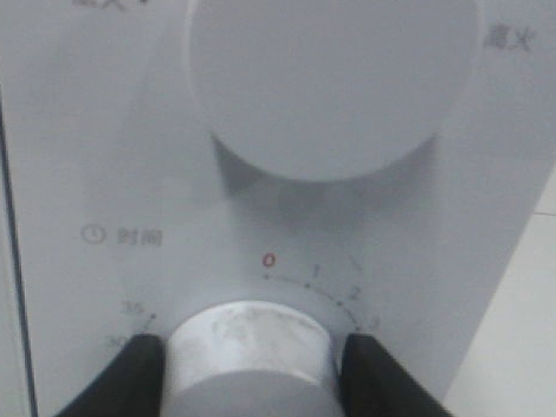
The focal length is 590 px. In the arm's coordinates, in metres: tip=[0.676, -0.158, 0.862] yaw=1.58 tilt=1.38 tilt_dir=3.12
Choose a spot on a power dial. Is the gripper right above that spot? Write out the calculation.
Power dial: at (333, 61)
Spot straight below the gripper: (251, 377)
Offset right in the image ≈ -0.001 m
Offset up in the image ≈ -0.015 m (as if seen from straight overhead; perspective puts the point's pixel above the landing spot)
Image right, in the arm's axes = (cos(yaw), sin(yaw)) = (cos(1.58), sin(1.58)) = (-0.009, 1.000)
Image up, in the arm's axes = (-sin(yaw), cos(yaw)) = (-1.000, -0.009)
Move = offset right × image right + offset up × image up = -0.001 × (-0.009, 1.000) + (-0.015) × (-1.000, -0.009) = (0.015, -0.001) m
Target = tip + move = (0.676, -0.158) + (0.015, -0.001) = (0.691, -0.159) m
Distance to move = √(0.015² + (-0.001)²) = 0.015 m
Lined up (within 0.02 m)? 0.015 < 0.02, so yes
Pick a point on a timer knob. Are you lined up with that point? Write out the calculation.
Timer knob: at (247, 398)
Spot straight below the gripper: (251, 377)
Offset right in the image ≈ -0.002 m
Offset up in the image ≈ -0.014 m
Image right, in the arm's axes = (cos(yaw), sin(yaw)) = (cos(1.58), sin(1.58)) = (-0.009, 1.000)
Image up, in the arm's axes = (-sin(yaw), cos(yaw)) = (-1.000, -0.009)
Move = offset right × image right + offset up × image up = -0.002 × (-0.009, 1.000) + (-0.014) × (-1.000, -0.009) = (0.014, -0.002) m
Target = tip + move = (0.676, -0.158) + (0.014, -0.002) = (0.690, -0.160) m
Distance to move = √(0.014² + (-0.002)²) = 0.014 m
Lined up (within 0.02 m)? 0.014 < 0.02, so yes
